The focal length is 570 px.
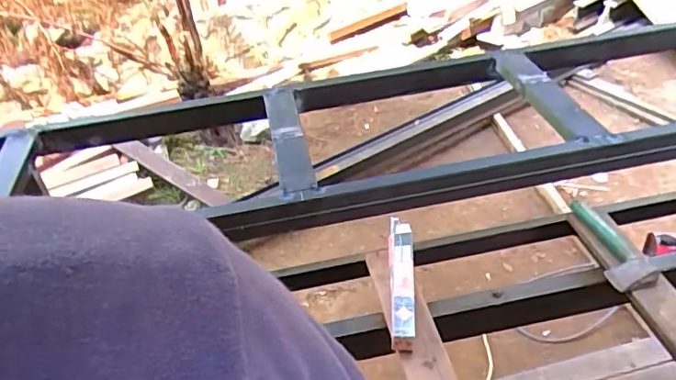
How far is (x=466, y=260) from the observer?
92.27 inches

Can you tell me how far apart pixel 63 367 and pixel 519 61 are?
126.4 cm

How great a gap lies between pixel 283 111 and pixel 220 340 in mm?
1055

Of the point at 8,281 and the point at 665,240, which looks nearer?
the point at 8,281

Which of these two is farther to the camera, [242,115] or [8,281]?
[242,115]

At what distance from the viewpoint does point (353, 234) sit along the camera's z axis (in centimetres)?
261.7

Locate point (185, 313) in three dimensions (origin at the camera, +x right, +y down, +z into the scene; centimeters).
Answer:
(-4.2, 3.4, 15.7)

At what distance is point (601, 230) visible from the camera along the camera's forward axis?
1364 millimetres

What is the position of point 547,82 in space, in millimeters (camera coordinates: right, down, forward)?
(421, -217, 1142)

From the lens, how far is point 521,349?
77.59 inches

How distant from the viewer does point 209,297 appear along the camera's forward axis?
164 millimetres

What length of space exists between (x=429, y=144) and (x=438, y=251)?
157.5cm

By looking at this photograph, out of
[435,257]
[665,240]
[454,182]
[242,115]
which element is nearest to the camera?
[454,182]

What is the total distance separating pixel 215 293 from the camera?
0.546 feet

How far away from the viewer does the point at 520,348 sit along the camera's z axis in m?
1.97

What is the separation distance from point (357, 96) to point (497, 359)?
115.2 centimetres

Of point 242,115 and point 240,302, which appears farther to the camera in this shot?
point 242,115

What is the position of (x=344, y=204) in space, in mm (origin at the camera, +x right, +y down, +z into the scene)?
(11, 22, 889)

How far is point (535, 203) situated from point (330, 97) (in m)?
1.74

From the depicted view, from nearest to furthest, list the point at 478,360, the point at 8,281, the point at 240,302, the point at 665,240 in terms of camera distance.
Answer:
the point at 8,281
the point at 240,302
the point at 478,360
the point at 665,240

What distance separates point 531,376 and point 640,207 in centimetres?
66.3

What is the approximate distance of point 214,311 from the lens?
16.3cm

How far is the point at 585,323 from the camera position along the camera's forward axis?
2.02m
